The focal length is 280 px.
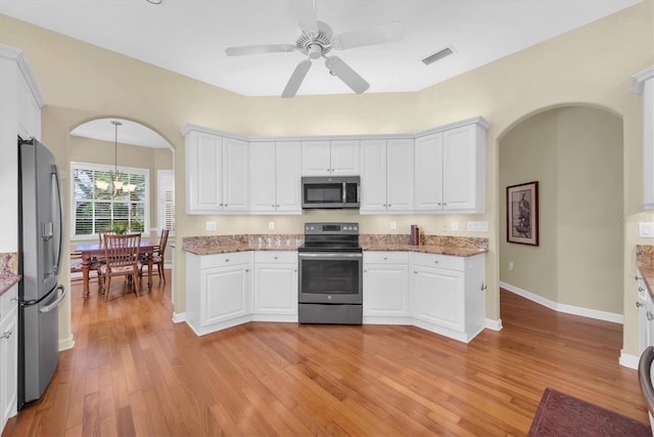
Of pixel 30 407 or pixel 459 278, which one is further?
pixel 459 278

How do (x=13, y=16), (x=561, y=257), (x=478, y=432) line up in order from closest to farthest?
(x=478, y=432)
(x=13, y=16)
(x=561, y=257)

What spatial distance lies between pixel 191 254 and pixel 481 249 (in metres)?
3.41

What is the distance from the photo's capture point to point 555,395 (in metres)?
2.02

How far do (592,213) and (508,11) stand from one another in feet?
8.96

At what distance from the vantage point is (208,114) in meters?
3.72

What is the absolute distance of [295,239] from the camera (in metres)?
3.95

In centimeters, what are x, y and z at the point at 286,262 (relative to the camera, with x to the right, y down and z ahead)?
(-49, 54, 341)

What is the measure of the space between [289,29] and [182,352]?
3273mm

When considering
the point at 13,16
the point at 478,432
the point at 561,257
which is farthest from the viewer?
the point at 561,257

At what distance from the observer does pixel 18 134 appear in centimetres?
192

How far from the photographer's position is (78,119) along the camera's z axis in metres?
2.82

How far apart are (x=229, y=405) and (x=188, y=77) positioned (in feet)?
12.0

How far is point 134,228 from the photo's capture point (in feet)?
20.7

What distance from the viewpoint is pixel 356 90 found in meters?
2.67

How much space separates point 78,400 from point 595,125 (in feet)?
19.4

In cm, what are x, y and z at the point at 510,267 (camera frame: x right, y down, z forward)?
(311, 83, 473)

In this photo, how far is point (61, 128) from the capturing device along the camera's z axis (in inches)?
108

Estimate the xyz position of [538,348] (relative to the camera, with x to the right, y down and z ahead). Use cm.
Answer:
(206, 126, 272)

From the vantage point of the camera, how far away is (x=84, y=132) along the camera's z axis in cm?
570

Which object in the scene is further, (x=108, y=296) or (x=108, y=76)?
(x=108, y=296)

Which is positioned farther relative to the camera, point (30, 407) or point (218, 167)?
point (218, 167)

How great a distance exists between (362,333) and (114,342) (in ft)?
8.54
